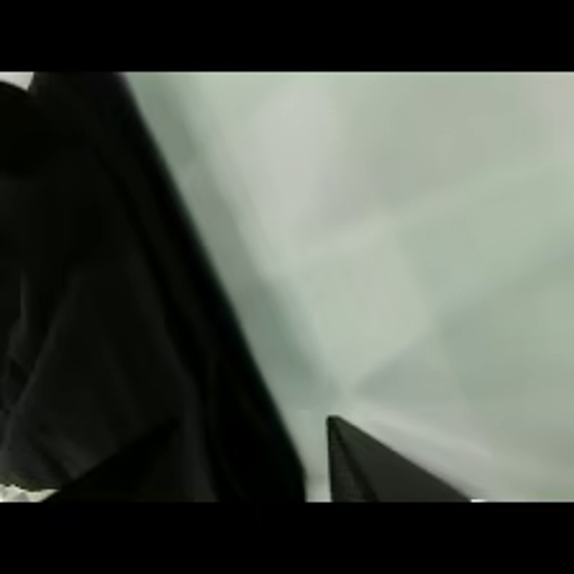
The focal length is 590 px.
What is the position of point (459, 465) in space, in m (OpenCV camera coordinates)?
(0.060, 0.041, 0.167)

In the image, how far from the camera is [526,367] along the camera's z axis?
138 mm

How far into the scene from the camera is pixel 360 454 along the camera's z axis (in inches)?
6.30

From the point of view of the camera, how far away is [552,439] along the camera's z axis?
0.463 ft

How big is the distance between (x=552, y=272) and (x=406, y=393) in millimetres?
58

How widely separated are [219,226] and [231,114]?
40 mm

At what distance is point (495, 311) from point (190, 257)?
4.56 inches

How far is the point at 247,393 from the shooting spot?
0.23m

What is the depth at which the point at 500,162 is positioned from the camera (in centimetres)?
12.2

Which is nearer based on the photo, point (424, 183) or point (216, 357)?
point (424, 183)

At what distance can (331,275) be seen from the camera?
6.75 inches

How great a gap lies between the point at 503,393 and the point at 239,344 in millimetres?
101

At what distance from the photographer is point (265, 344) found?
0.21 metres

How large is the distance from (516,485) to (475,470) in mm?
11

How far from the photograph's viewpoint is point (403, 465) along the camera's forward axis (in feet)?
0.50

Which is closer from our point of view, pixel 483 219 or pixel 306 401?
pixel 483 219

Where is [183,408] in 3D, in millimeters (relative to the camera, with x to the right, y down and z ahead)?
(-28, 38, 251)

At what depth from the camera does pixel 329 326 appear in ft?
0.59

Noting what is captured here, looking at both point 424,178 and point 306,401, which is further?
point 306,401

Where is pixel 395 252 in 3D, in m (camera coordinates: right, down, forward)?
(0.038, -0.017, 0.151)
